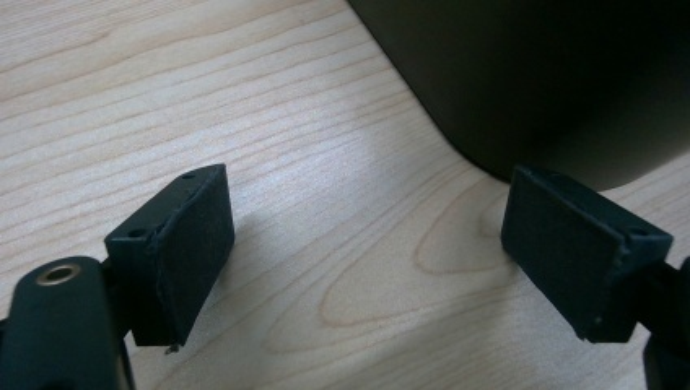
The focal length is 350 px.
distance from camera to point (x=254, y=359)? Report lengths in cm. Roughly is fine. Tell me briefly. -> Measured from the camera, point (x=254, y=359) is 9 centimetres away.
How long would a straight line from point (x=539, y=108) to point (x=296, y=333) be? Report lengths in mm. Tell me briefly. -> Point (x=539, y=108) and point (x=296, y=333) sit about 80 millimetres from each other.
